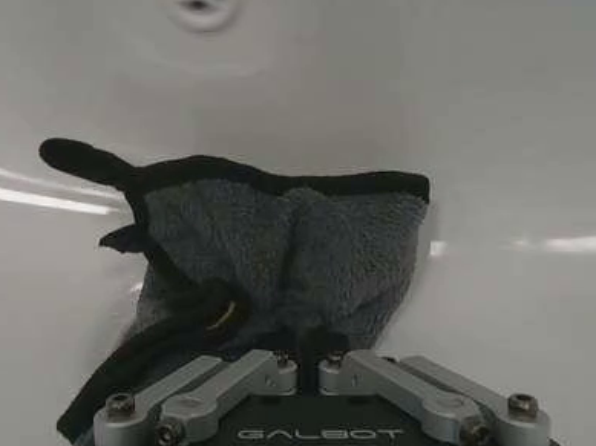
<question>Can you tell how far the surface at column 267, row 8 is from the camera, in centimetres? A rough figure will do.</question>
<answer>Depth: 22 cm.</answer>
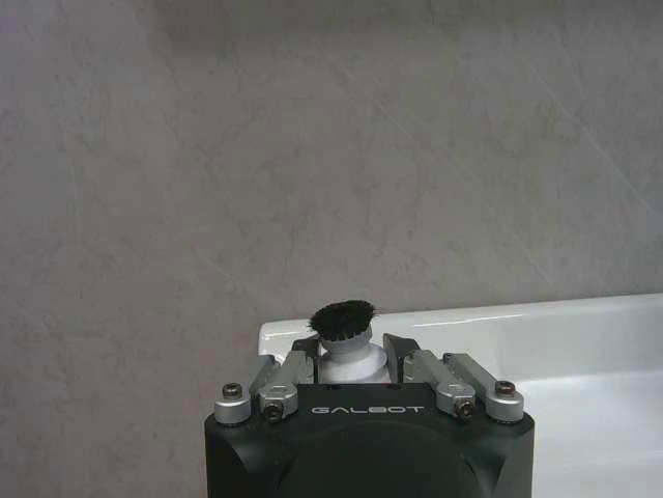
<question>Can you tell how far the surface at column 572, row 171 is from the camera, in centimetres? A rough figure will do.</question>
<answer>Depth: 36 cm.</answer>
